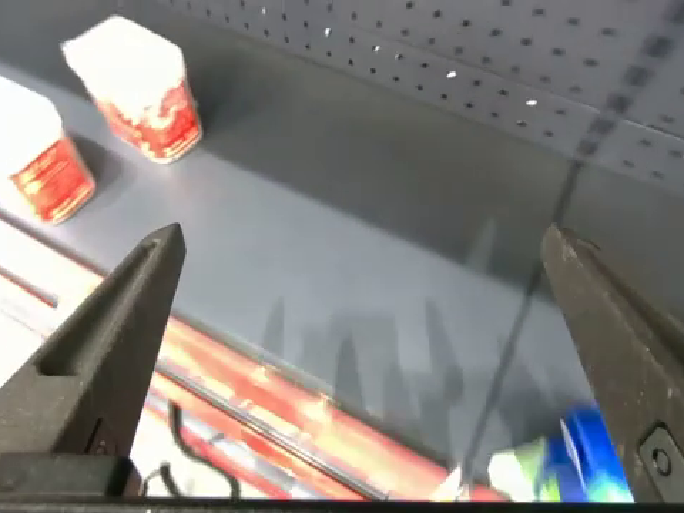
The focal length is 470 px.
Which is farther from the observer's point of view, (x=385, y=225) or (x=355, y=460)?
(x=385, y=225)

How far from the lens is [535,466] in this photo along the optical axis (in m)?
0.278

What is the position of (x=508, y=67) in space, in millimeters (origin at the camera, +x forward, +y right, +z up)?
(382, 132, 151)

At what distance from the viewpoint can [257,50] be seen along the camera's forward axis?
1.576 ft

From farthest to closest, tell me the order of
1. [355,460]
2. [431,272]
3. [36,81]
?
[36,81] > [431,272] > [355,460]

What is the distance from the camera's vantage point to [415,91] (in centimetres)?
44.1

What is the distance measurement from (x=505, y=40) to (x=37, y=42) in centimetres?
47.7

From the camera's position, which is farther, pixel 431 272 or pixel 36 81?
pixel 36 81

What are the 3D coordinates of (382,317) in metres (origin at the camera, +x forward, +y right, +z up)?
(0.333, 0.028, -0.042)

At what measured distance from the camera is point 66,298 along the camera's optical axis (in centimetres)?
34.4

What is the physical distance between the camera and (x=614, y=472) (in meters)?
0.193

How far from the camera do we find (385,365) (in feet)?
1.028

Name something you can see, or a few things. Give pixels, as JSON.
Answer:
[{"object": "pack", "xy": [567, 462]}]

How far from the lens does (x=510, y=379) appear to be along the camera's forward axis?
31.4 centimetres

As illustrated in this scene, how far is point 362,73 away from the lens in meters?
0.453

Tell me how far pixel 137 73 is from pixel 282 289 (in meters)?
0.194

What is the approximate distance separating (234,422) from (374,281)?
5.38 inches

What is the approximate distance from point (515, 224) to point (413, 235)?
83 mm
